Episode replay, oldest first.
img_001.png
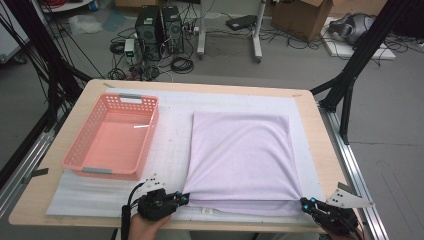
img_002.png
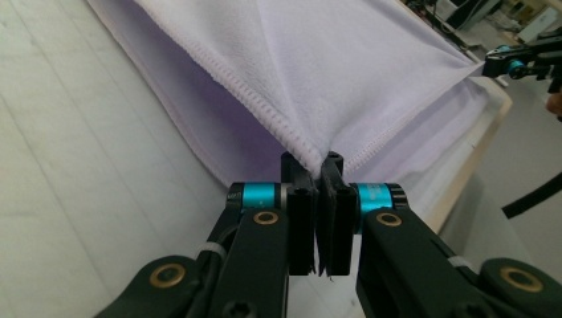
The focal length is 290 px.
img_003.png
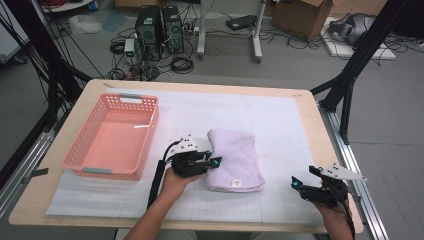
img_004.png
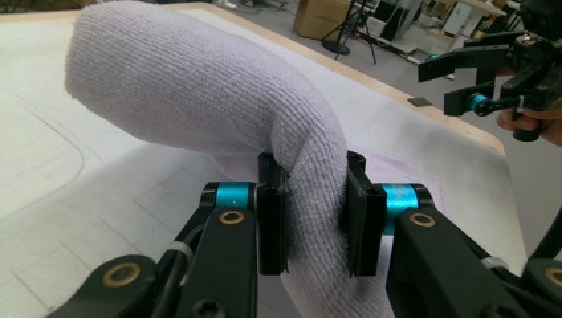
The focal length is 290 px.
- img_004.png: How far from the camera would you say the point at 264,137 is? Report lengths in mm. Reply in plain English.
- The camera is separated from the point at 264,137 by 92 mm.
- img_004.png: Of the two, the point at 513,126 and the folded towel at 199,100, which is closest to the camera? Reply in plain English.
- The nearer to the camera, of the point at 513,126 and the folded towel at 199,100, is the folded towel at 199,100.
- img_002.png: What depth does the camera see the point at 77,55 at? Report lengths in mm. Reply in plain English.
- The distance between the camera and the point at 77,55 comes out to 134 mm.
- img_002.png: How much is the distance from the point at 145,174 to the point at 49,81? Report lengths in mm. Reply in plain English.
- The distance from the point at 145,174 to the point at 49,81 is 58 mm.
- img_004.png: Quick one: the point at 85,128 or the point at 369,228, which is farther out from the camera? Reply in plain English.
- Checking the point at 369,228 against the point at 85,128, the farther from the camera turns out to be the point at 85,128.
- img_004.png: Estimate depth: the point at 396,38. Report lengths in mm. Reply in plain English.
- The point at 396,38 appears at a camera distance of 3054 mm.
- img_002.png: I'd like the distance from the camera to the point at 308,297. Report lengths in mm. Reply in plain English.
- The distance between the camera and the point at 308,297 comes out to 114 mm.
